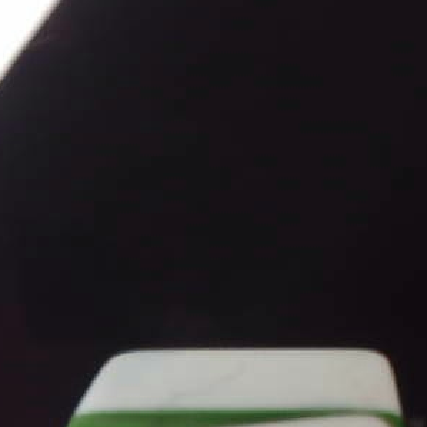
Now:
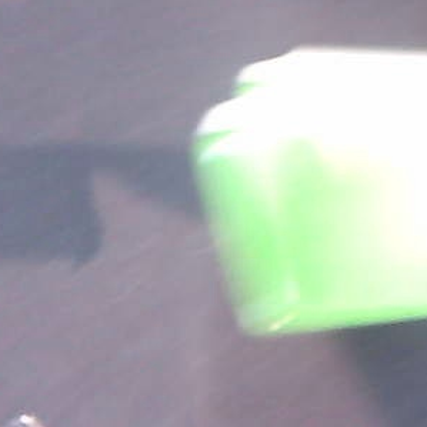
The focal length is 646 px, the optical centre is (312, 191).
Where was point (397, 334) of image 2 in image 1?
out of view
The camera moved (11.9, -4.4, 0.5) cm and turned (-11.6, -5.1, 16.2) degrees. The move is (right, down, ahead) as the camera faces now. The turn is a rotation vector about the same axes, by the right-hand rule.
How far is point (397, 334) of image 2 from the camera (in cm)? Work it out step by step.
Match in image 1: out of view, so can't triangulate
Depth ≈ 15.0 cm
